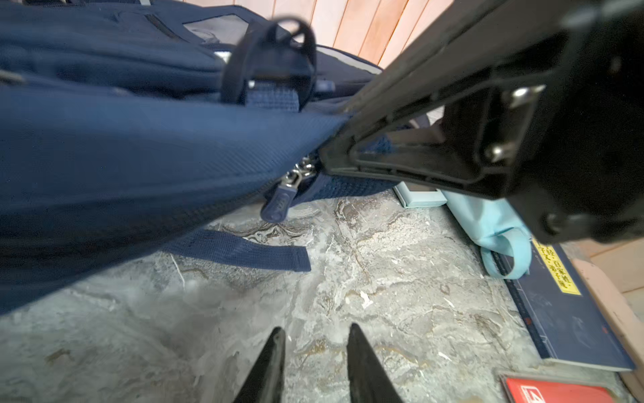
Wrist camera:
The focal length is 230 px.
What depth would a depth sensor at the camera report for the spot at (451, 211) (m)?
Approximately 0.316 metres.
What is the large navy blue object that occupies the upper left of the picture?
It is a fabric bag with a zipper and straps.
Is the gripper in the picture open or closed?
The gripper appears to be closed at the zipper of the bag.
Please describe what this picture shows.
A black gripper is positioned at the zipper of a navy blue fabric bag on a grey, stone-patterned surface, with books and a light blue item to the right.
